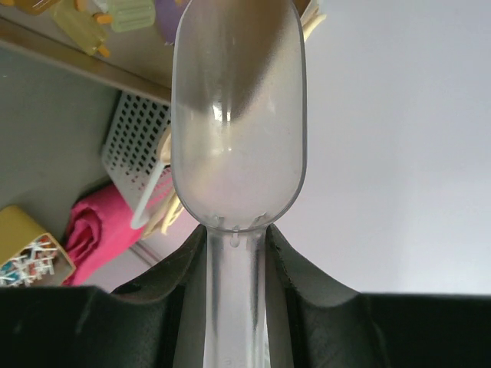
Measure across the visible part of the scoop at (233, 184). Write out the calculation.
Actual size ≈ 5.2 cm
Opposite edges: (174, 184), (301, 184)
Size in pixels = 301 − 174 = 127 px
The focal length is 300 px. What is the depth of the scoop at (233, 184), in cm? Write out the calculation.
Distance from the camera = focal length × actual size ÷ size in pixels = 300 × 5.2 ÷ 127 = 12.3 cm
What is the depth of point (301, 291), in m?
0.07
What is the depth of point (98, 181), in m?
0.46
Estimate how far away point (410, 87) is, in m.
0.42
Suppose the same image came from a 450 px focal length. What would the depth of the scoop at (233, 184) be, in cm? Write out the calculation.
Distance from the camera = focal length × actual size ÷ size in pixels = 450 × 5.2 ÷ 127 = 18.4 cm
